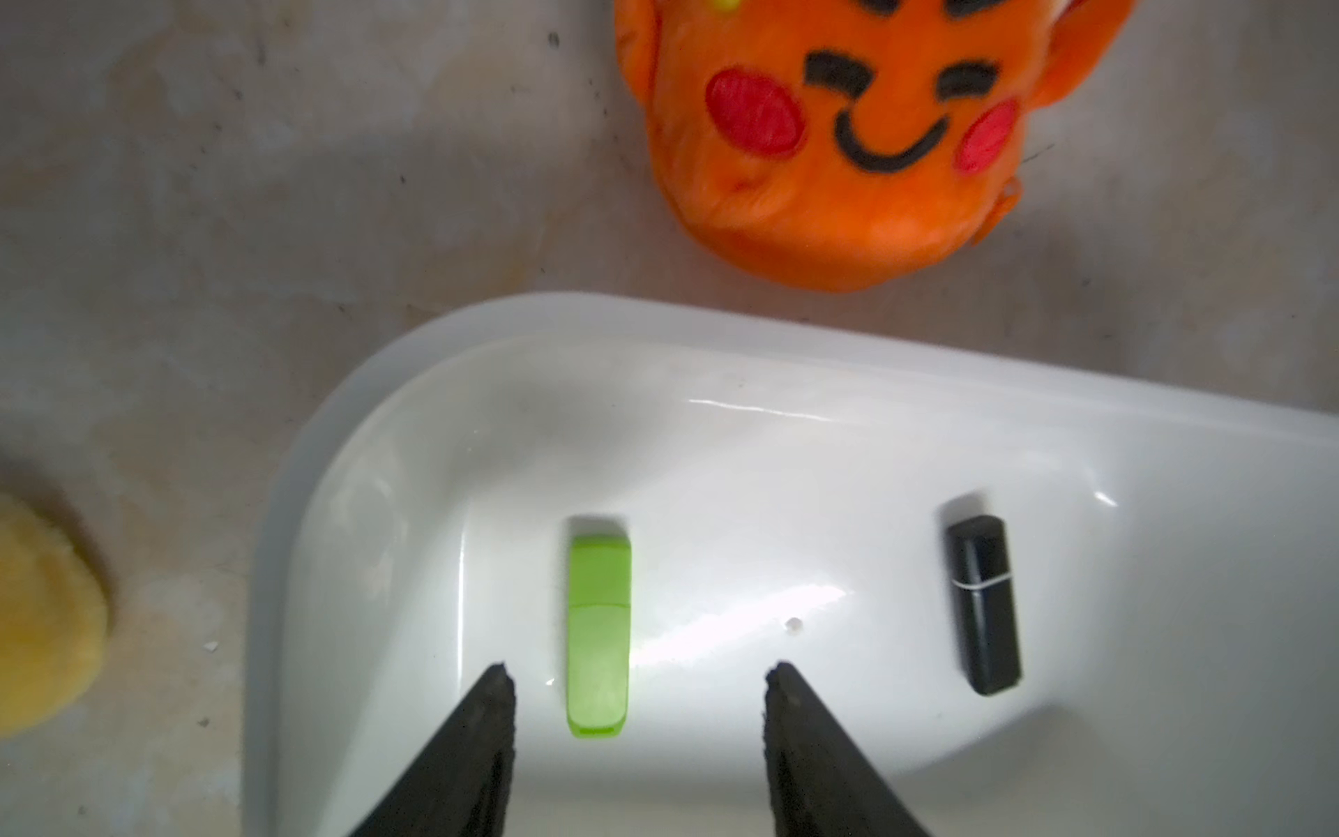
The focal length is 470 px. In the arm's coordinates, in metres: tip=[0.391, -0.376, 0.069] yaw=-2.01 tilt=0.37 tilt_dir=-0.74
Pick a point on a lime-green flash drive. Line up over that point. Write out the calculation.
Lime-green flash drive: at (598, 626)
Spot straight below the gripper: (640, 576)
Error right in the image ≈ -0.012 m
Error up in the image ≈ -0.009 m
Image right, in the arm's axes = (cos(yaw), sin(yaw)) = (cos(-2.01), sin(-2.01)) = (-0.425, -0.905)
Image up, in the arm's axes = (-sin(yaw), cos(yaw)) = (0.905, -0.425)
Move = error right × image right + error up × image up = -0.012 × (-0.425, -0.905) + (-0.009) × (0.905, -0.425) = (-0.003, 0.015) m
Goal = tip + move = (0.391, -0.376) + (-0.003, 0.015) = (0.388, -0.361) m
Distance to move = √((-0.003)² + 0.015²) = 0.015 m
Lined up to begin with (within 0.02 m)? 0.015 < 0.02, so yes
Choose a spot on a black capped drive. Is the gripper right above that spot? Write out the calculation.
Black capped drive: at (983, 604)
Spot straight below the gripper: (640, 576)
Error right in the image ≈ 0.107 m
Error up in the image ≈ -0.011 m
Image right, in the arm's axes = (cos(yaw), sin(yaw)) = (cos(-2.01), sin(-2.01)) = (-0.425, -0.905)
Image up, in the arm's axes = (-sin(yaw), cos(yaw)) = (0.905, -0.425)
Move = error right × image right + error up × image up = 0.107 × (-0.425, -0.905) + (-0.011) × (0.905, -0.425) = (-0.055, -0.092) m
Goal = tip + move = (0.391, -0.376) + (-0.055, -0.092) = (0.336, -0.468) m
Distance to move = √((-0.055)² + (-0.092)²) = 0.107 m
Lined up (within 0.02 m)? 0.107 ≥ 0.02, so no
